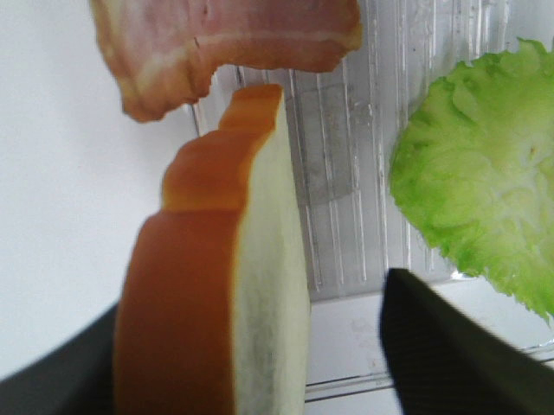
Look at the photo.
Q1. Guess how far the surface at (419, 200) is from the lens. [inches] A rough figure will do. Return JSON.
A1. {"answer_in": 8}

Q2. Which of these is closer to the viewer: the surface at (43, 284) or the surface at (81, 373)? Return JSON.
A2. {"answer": "surface at (81, 373)"}

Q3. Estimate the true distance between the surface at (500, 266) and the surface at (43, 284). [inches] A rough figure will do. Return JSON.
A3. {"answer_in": 8}

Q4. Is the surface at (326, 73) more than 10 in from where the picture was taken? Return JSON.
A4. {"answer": false}

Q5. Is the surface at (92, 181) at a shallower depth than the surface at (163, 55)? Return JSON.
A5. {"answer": false}

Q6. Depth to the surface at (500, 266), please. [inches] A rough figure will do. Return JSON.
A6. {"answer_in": 8}

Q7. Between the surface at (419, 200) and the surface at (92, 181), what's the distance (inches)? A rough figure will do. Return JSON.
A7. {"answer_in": 6}

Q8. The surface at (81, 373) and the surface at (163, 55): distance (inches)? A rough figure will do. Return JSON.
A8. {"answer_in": 3}

